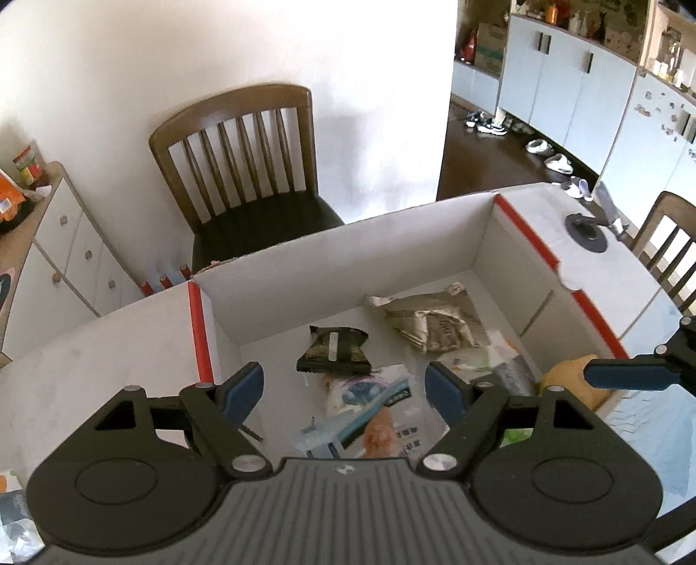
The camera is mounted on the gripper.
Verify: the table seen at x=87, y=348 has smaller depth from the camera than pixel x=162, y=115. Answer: yes
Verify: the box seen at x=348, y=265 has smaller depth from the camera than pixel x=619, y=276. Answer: yes
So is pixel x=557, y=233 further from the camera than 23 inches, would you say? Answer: no
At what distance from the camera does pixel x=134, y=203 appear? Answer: Maybe 80.9 centimetres.
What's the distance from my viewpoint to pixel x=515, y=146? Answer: Around 200.6 centimetres.
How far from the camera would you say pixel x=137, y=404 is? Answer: Looks like 7.8 centimetres.
